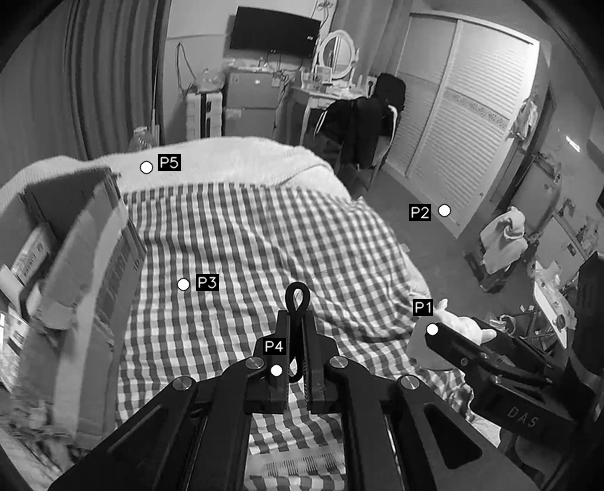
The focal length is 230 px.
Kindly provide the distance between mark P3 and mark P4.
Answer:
About 25.3 cm.
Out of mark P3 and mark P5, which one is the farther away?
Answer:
Mark P5.
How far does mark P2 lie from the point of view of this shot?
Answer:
About 175.7 cm.
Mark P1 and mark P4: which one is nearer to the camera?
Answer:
Mark P4.
